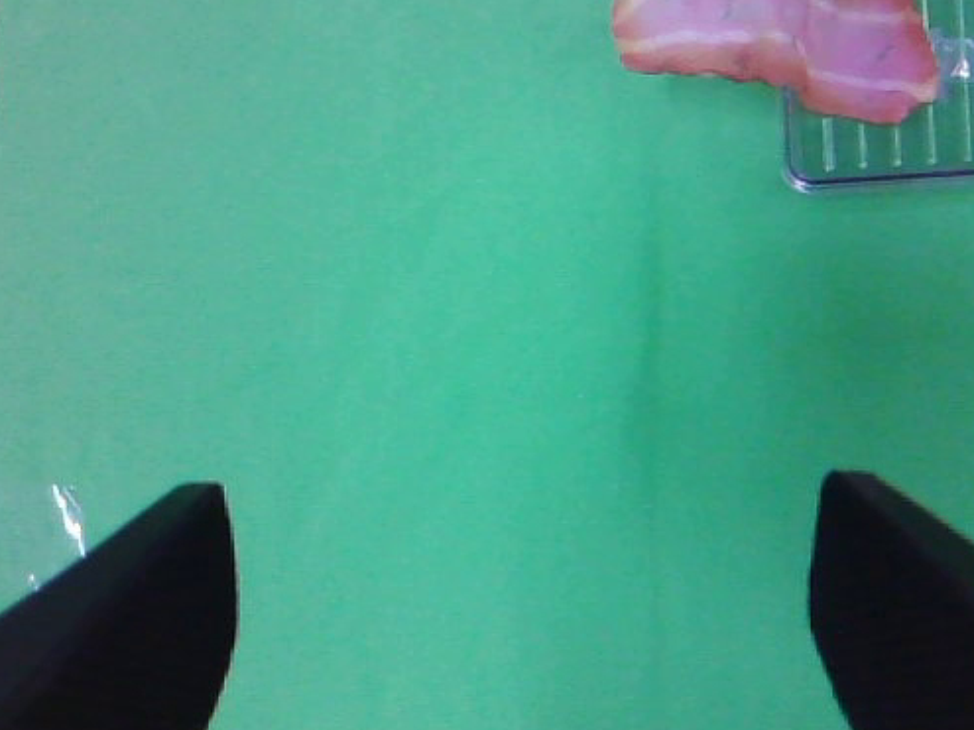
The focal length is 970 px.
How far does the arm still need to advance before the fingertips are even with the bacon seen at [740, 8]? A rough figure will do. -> About 20 cm.
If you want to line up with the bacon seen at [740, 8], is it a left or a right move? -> Right.
